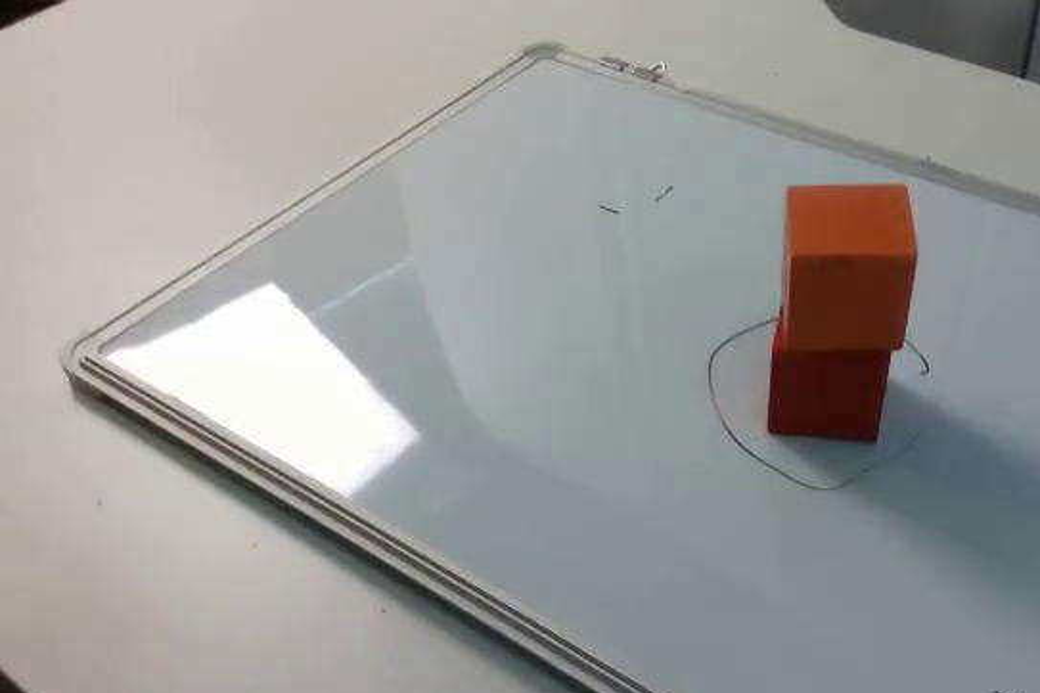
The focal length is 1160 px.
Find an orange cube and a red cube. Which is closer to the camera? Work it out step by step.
Orange cube: pixel (849, 265), depth ≈ 46.1 cm
Red cube: pixel (830, 385), depth ≈ 50.9 cm
Comparison: 46.1 < 50.9
Closer: orange cube
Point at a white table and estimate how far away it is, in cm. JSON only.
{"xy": [194, 632], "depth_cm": 48.6}
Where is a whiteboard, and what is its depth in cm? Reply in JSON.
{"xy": [481, 422], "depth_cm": 55.3}
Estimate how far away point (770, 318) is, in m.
0.592
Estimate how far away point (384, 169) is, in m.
0.713
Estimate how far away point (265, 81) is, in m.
0.804
